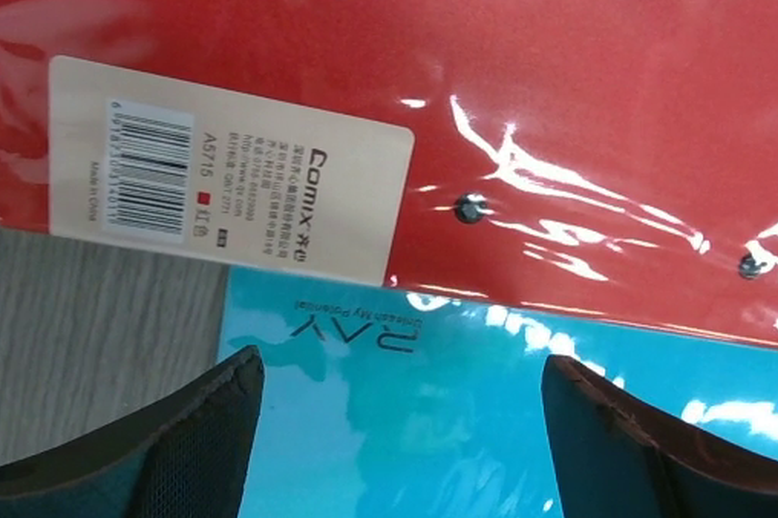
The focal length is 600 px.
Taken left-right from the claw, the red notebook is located five centimetres right.
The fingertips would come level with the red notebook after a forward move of four centimetres.
